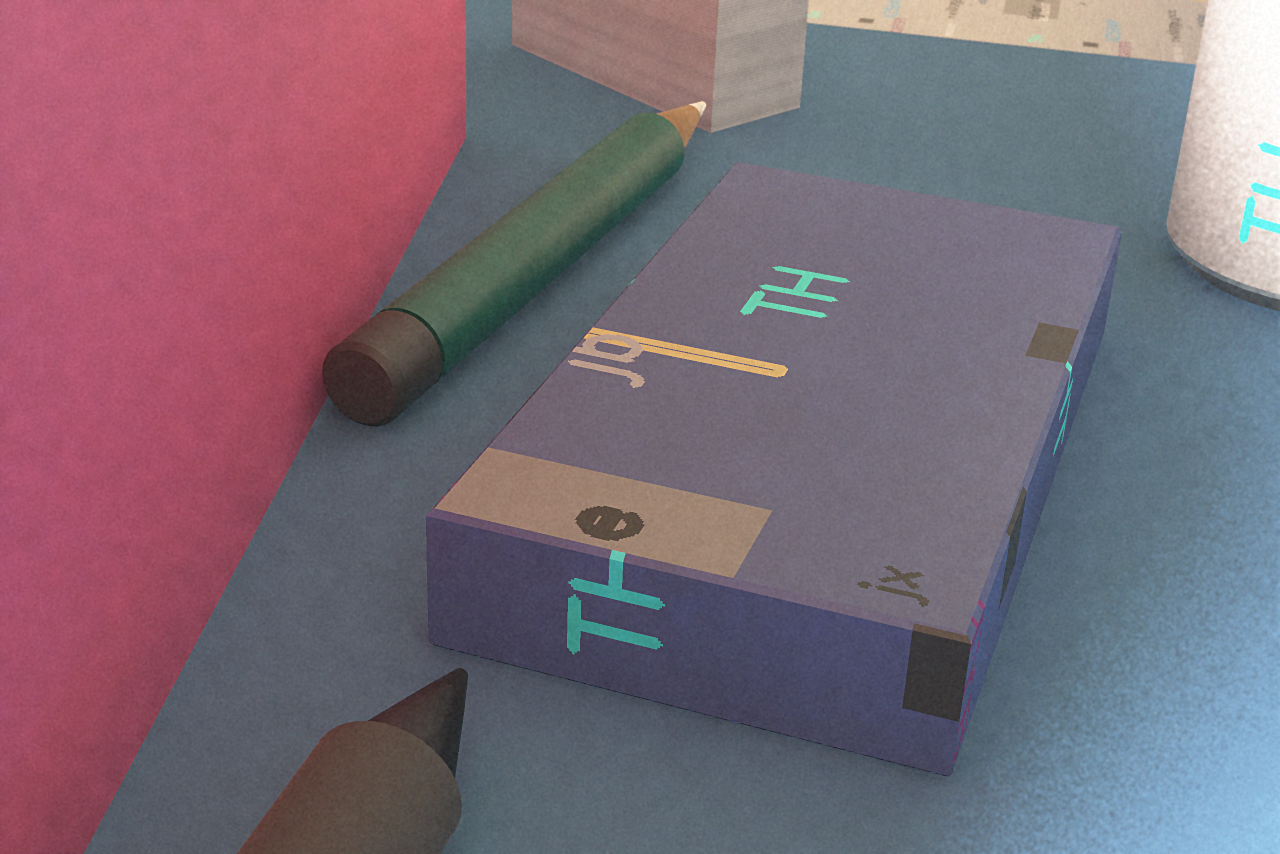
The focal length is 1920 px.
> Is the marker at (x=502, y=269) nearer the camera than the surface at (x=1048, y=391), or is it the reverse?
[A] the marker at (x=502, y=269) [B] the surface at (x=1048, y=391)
B
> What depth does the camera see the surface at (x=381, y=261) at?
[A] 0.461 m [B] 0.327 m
B
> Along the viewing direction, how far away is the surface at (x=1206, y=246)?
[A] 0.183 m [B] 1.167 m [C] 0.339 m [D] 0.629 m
C
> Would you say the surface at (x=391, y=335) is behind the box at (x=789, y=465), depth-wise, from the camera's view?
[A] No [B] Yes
B
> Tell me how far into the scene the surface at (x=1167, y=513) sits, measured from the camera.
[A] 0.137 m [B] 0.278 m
B
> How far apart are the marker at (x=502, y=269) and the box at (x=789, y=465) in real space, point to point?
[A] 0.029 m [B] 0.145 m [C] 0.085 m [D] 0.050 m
C
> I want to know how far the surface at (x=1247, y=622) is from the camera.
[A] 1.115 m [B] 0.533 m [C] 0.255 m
C
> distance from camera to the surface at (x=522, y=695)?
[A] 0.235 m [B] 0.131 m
A
